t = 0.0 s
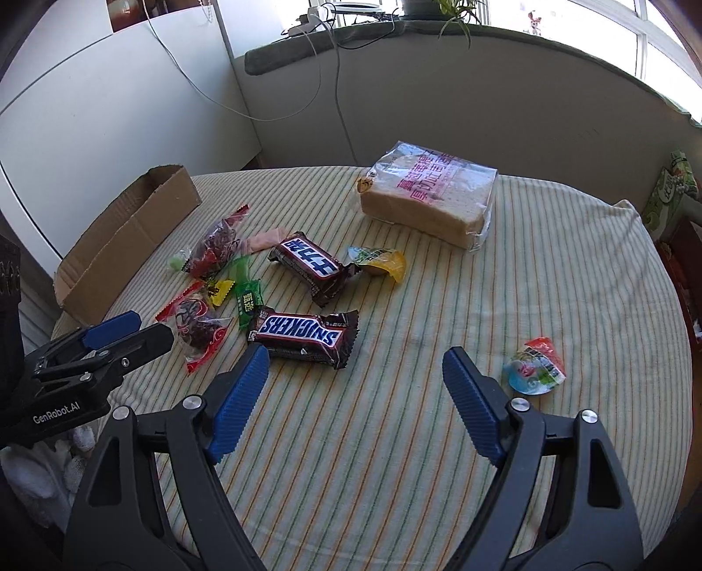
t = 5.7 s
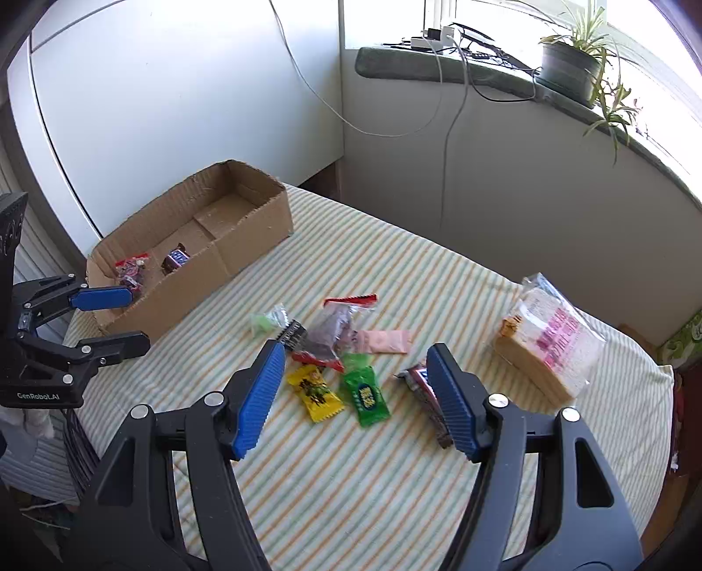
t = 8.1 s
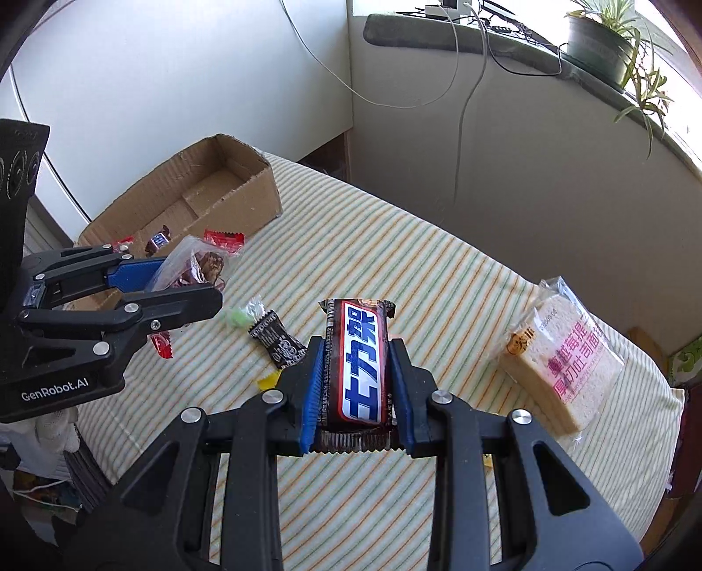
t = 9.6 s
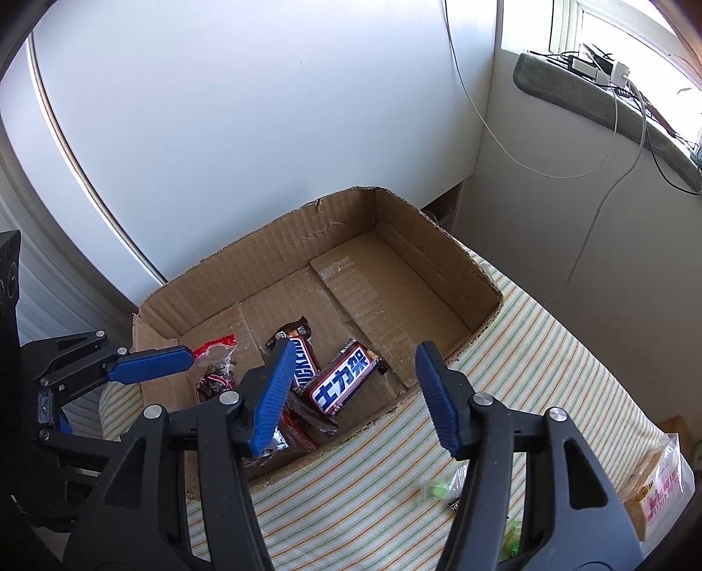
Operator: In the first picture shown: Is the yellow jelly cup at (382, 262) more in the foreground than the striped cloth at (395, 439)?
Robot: No
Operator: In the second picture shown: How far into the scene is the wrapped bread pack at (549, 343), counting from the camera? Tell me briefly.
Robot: Roughly 7.2 in from the viewpoint.
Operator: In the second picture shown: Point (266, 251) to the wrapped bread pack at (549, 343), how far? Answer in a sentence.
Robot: The distance is about 12.2 in.
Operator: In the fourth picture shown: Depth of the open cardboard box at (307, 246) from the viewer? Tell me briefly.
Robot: About 10.1 in from the camera.
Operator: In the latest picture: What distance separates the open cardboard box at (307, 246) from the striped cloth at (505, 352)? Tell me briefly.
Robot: Somewhere around 8.1 in.
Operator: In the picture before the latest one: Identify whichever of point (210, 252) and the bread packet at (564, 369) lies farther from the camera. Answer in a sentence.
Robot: The bread packet at (564, 369) sits farther back.
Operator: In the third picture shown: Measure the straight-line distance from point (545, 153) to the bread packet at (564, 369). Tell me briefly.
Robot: approx 16.6 in
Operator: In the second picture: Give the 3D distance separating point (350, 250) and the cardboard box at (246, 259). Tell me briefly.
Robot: Looks like 4.7 in.
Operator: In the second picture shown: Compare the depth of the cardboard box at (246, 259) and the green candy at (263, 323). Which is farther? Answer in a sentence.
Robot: The cardboard box is more distant.
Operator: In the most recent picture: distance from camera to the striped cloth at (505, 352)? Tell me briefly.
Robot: Depth: 8.0 in.
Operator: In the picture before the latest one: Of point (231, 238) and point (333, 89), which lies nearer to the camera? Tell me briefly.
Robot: Going with point (231, 238).
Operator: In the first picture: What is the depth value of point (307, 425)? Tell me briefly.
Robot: Around 5.6 in.
